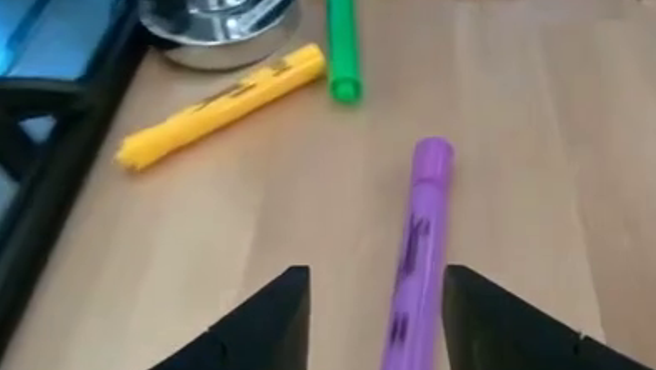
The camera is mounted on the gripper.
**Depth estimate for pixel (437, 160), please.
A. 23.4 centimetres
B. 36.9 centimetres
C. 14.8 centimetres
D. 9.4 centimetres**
A

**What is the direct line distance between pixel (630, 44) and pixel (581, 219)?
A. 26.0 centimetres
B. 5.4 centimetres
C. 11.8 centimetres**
C

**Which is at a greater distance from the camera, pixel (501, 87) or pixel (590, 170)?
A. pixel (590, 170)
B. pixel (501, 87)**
B

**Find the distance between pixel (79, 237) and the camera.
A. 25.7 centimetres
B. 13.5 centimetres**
A

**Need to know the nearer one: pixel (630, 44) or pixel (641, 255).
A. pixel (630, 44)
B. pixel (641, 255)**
B

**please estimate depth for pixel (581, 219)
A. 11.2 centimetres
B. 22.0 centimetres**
B

